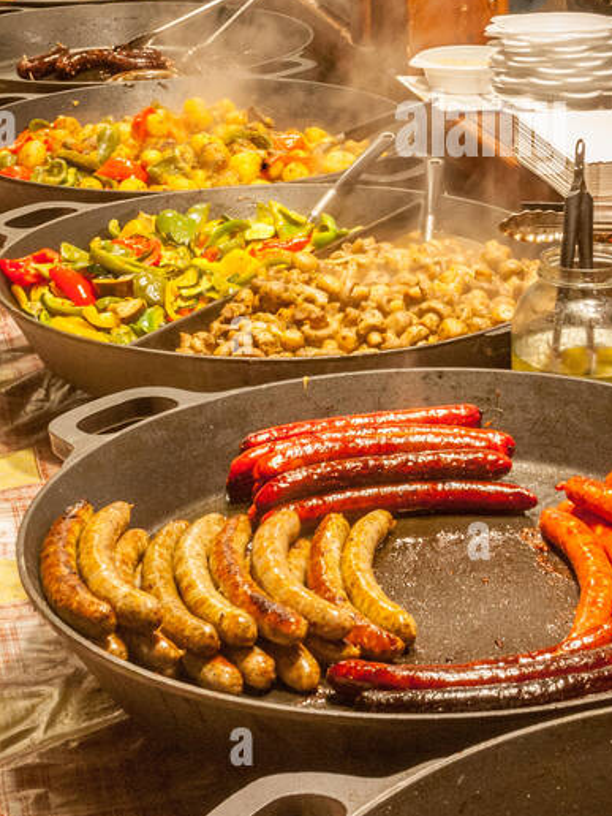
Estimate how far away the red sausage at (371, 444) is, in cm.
191.6
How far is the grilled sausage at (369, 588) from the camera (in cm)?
170.8
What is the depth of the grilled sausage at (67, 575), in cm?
164.3
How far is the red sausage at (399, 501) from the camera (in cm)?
191.9
